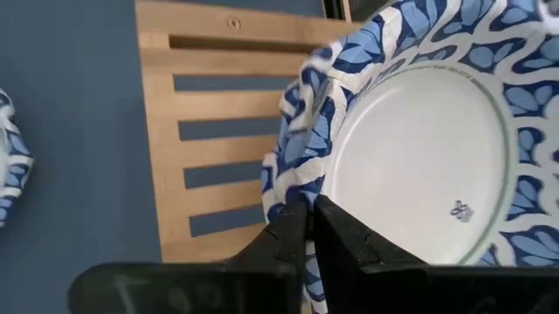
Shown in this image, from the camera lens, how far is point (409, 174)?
15.8 cm

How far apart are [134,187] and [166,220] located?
15.2 centimetres

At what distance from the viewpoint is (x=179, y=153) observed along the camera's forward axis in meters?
0.165

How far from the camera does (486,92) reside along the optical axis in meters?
0.161

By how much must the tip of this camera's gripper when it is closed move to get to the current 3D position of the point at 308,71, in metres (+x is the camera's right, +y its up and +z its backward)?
(0.001, 0.054, -0.006)

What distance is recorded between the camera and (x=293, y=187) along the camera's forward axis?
10.7 cm

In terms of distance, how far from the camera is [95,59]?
0.281 metres

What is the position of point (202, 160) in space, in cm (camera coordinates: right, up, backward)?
(-4.7, -0.1, -16.9)

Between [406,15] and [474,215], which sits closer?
[406,15]

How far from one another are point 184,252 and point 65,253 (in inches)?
6.77

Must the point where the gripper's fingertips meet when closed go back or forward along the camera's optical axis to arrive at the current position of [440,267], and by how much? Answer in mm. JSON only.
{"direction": "back", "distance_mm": 74}

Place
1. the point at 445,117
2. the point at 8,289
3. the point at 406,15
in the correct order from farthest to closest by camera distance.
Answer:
1. the point at 8,289
2. the point at 445,117
3. the point at 406,15

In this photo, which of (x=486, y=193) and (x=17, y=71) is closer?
(x=486, y=193)

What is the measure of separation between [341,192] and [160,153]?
0.103m

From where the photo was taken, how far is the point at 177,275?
35 mm

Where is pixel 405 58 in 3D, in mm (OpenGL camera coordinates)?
(59, 47, -134)

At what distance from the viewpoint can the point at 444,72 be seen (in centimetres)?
15.4

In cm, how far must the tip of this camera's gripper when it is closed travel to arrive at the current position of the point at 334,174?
3.8

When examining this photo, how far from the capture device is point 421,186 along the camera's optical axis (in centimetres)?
16.2

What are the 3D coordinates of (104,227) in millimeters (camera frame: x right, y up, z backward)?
(-169, -66, -267)

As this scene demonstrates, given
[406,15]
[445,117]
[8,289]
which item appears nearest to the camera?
[406,15]

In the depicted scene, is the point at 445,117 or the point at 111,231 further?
the point at 111,231

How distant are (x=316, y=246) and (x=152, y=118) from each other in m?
0.121

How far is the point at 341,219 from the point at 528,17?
14.0 cm

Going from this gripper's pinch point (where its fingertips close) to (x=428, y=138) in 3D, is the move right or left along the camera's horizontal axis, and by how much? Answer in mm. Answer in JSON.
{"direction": "right", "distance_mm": 73}

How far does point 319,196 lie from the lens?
101 millimetres

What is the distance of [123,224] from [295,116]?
0.785 ft
